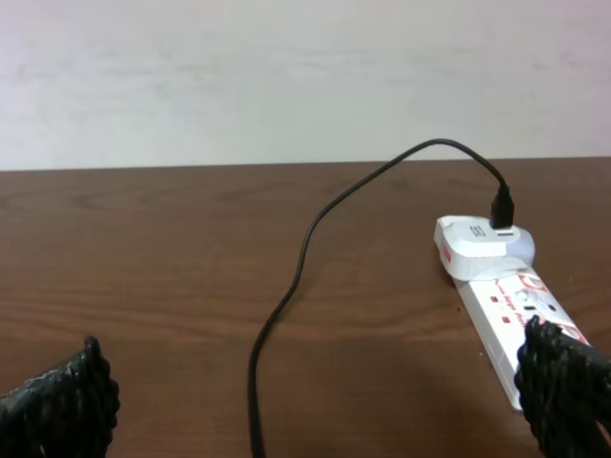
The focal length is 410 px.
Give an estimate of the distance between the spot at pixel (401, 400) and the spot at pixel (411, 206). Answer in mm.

about 270 mm

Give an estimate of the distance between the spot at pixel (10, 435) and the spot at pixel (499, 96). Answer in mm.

about 626 mm

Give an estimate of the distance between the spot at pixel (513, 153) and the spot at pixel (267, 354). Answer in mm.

about 492 mm

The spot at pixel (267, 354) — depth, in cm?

about 31.2 cm

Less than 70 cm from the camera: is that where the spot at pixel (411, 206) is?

yes

